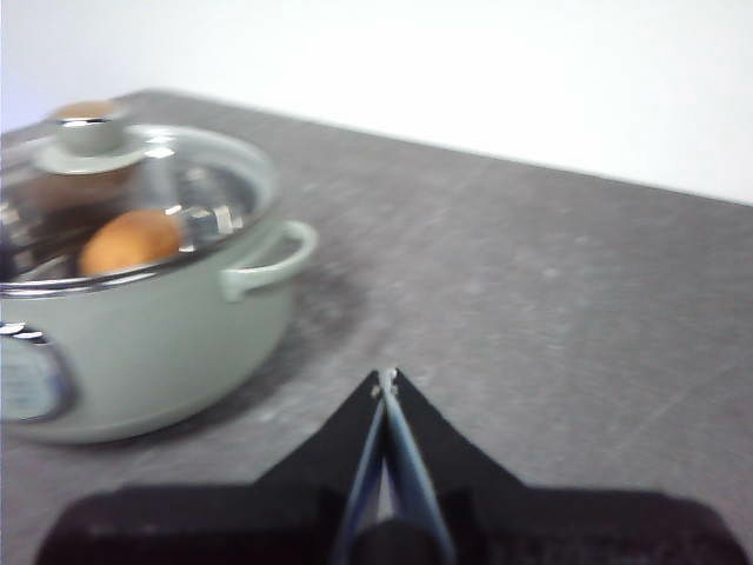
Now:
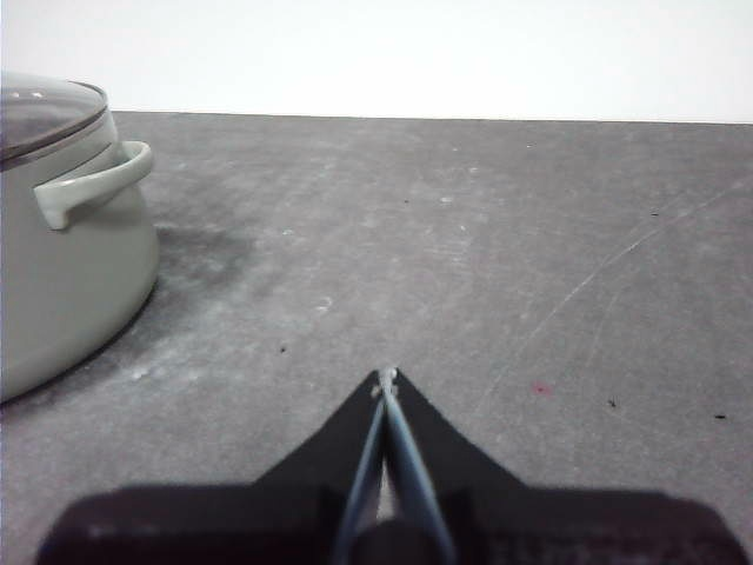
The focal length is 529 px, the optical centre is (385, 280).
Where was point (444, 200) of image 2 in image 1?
[546, 271]
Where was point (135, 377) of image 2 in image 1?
[264, 420]
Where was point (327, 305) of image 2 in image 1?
[427, 373]
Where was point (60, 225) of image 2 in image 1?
[236, 299]
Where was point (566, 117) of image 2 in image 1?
[687, 187]
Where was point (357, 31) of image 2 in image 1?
[488, 72]
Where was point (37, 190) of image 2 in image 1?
[221, 272]
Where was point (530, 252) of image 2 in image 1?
[625, 355]
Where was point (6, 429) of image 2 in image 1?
[163, 449]
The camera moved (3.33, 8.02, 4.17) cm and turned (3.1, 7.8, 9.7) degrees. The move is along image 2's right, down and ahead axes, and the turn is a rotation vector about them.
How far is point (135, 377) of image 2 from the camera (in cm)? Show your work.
Match in image 1: (264, 420)
Lens distortion: small
Corrected for the turn = (264, 420) rotated by (-3.1, -7.8, -9.7) degrees = (213, 483)
Disparity in y = 483 - 377 = 106 px
Pixels from centre = 483 - 280 = 203 px
Depth = (focal length * move down - pixels from centre * move ahead) / disparity = (529 * 8.02 - 203 * 4.17) / 106 = (4242.58 - 846.51) / 106 = 3396.07 / 106 = 32.0 cm
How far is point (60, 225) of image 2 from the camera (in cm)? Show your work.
Match in image 1: (236, 299)
Lens distortion: small
Corrected for the turn = (236, 299) rotated by (-3.1, -7.8, -9.7) degrees = (162, 362)
Disparity in y = 362 - 225 = 137 px
Pixels from centre = 362 - 280 = 82 px
Depth = (focal length * move down - pixels from centre * move ahead) / disparity = (529 * 8.02 - 82 * 4.17) / 137 = (4242.58 - 341.94) / 137 = 3900.64 / 137 = 28.5 cm
